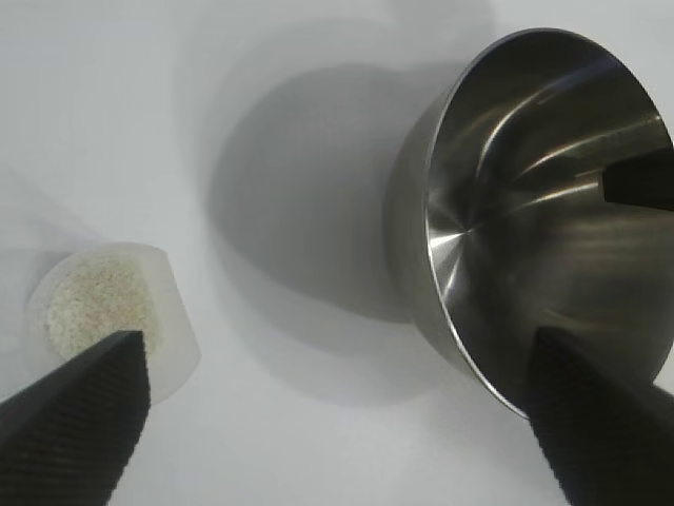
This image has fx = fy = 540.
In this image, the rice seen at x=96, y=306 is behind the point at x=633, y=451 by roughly 7.7 in.
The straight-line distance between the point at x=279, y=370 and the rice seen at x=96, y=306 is 4.4 in.
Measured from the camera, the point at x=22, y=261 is 11.0 in away.
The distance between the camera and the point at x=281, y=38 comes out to 13.9 in.
